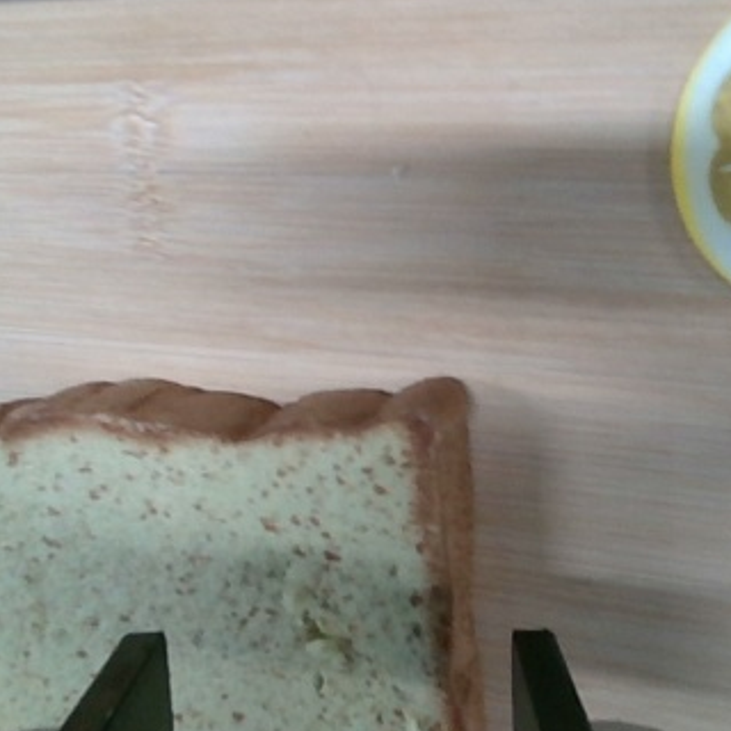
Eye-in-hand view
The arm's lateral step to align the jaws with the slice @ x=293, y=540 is 1.0 centimetres to the left.
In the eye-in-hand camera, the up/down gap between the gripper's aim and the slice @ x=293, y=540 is 1.8 centimetres up.
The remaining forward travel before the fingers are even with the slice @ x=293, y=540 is 1.9 centimetres.
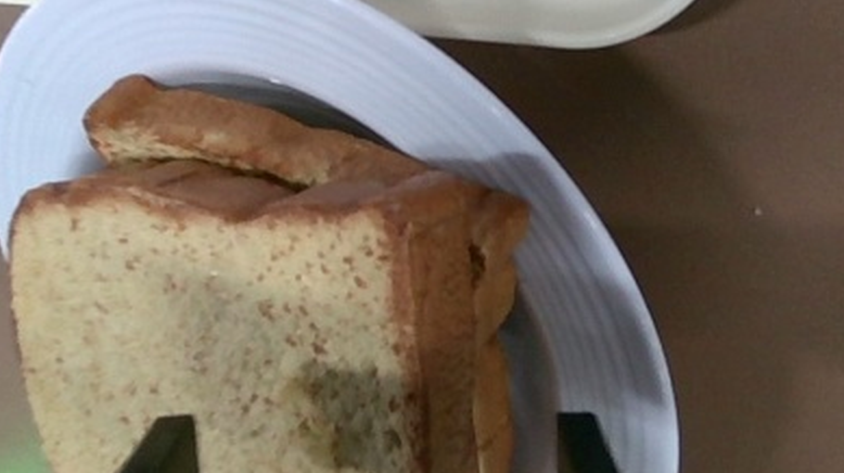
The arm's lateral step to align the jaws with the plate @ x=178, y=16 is 4.7 centimetres to the left.
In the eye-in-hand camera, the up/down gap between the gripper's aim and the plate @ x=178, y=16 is 8.4 centimetres up.
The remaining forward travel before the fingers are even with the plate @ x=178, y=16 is 4.0 centimetres.
